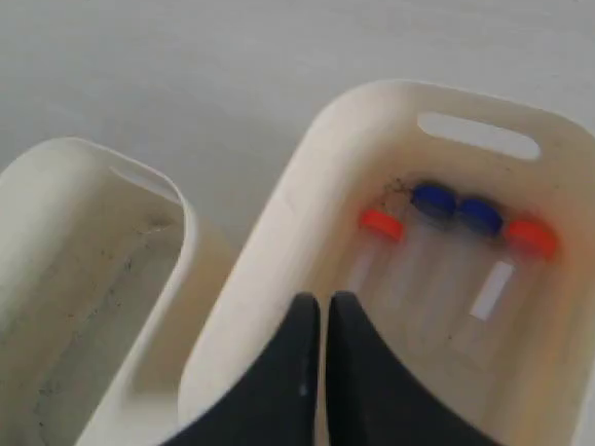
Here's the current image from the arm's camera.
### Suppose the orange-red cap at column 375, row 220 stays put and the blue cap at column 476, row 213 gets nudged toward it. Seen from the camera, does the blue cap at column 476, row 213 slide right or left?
left

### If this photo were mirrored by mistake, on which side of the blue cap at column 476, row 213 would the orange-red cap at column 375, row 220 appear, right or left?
right

